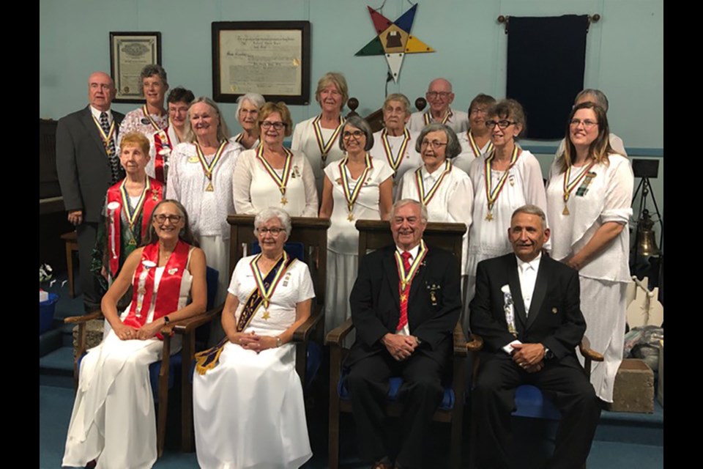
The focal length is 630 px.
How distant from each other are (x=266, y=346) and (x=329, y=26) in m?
4.22

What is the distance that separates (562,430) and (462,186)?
1.42 meters

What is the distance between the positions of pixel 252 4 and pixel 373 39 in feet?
4.39

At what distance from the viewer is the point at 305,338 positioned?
3.18m

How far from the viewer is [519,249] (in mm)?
3264

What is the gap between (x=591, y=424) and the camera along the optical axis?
2.94 meters

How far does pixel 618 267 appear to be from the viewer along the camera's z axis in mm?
3502

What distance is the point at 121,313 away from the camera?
12.0ft

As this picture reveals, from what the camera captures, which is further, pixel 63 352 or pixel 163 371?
pixel 63 352

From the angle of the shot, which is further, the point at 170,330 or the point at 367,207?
the point at 367,207

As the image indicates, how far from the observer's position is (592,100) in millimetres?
3900

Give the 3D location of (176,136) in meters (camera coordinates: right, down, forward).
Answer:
(-1.15, -0.65, 4.18)

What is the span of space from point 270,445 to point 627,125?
15.6ft

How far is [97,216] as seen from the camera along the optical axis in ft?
14.4

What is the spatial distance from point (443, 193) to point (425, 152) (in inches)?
10.5

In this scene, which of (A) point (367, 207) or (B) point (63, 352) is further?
(B) point (63, 352)

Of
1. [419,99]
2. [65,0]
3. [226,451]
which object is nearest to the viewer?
[226,451]

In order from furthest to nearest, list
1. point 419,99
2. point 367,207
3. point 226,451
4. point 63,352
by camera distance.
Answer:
point 419,99, point 63,352, point 367,207, point 226,451

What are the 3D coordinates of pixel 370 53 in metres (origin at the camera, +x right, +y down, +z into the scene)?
(0.20, -1.83, 6.38)

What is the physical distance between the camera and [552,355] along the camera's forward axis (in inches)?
122

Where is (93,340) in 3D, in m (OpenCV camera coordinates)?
(-1.56, 0.64, 3.84)

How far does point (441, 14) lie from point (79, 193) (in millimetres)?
3792

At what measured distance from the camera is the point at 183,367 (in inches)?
131
